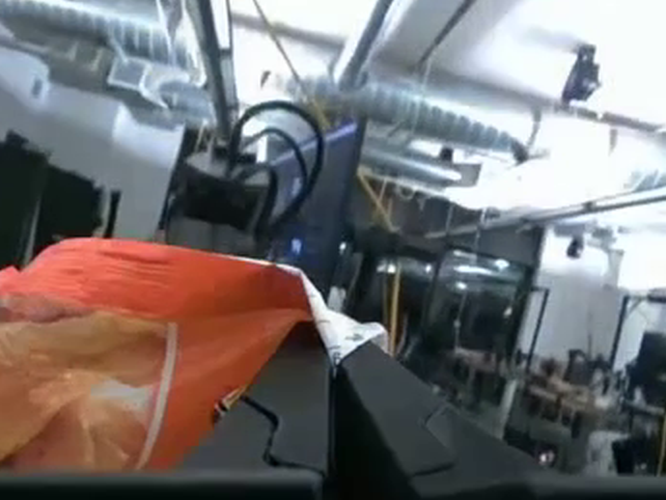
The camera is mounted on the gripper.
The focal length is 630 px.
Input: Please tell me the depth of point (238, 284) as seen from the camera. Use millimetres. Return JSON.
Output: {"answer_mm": 106}
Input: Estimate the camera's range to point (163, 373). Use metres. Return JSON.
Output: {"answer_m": 0.102}
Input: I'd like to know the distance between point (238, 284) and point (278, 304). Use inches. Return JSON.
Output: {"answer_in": 0.3}
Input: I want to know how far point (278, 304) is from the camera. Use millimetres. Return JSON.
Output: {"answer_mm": 106}
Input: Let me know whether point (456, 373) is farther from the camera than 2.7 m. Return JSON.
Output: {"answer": true}
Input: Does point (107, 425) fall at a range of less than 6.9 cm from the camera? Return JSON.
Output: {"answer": false}
